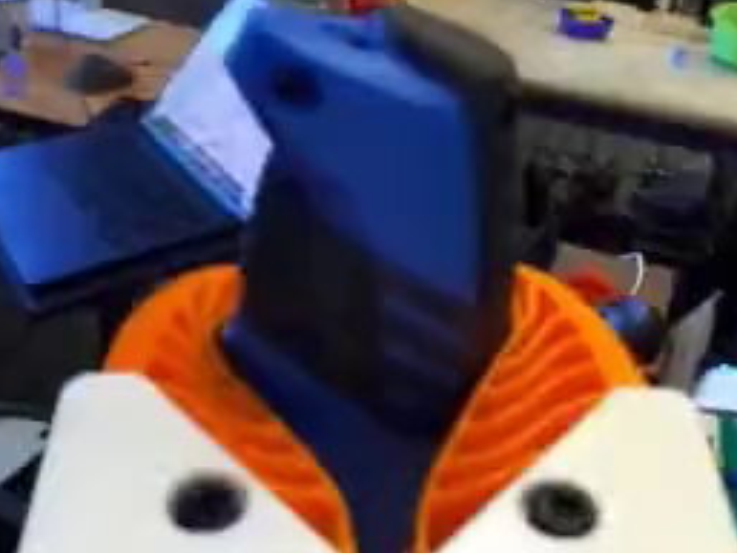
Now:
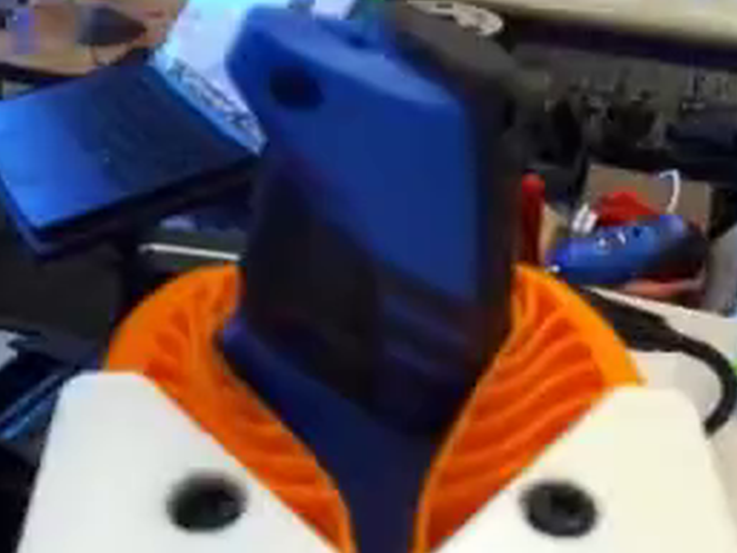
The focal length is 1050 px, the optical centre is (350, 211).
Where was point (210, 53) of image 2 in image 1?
[203, 116]
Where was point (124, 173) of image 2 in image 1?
[117, 233]
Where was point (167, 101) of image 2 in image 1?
[162, 164]
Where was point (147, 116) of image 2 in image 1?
[141, 177]
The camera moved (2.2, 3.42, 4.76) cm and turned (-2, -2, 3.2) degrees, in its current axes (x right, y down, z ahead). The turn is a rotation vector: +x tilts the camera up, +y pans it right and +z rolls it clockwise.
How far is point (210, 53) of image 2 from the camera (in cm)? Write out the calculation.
Match in image 1: (203, 116)
Lens distortion: small
Corrected for the turn = (203, 116) rotated by (2, 2, -3.2) degrees = (234, 87)
Shift in y = 87 - 53 = 34 px
Pixels from centre = 87 - 211 = -124 px
Depth = (focal length * move down - pixels from centre * move ahead) / shift = (1050 * 3.42 - (-124) * 4.76) / 34 = (3591 - (-590.24)) / 34 = 4181.24 / 34 = 123.0 cm
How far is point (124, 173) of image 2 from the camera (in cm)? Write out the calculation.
Match in image 1: (117, 233)
Lens distortion: small
Corrected for the turn = (117, 233) rotated by (2, 2, -3.2) degrees = (156, 208)
Shift in y = 208 - 173 = 35 px
Pixels from centre = 208 - 211 = -3 px
Depth = (focal length * move down - pixels from centre * move ahead) / shift = (1050 * 3.42 - (-3) * 4.76) / 35 = (3591 - (-14.28)) / 35 = 3605.28 / 35 = 103.0 cm
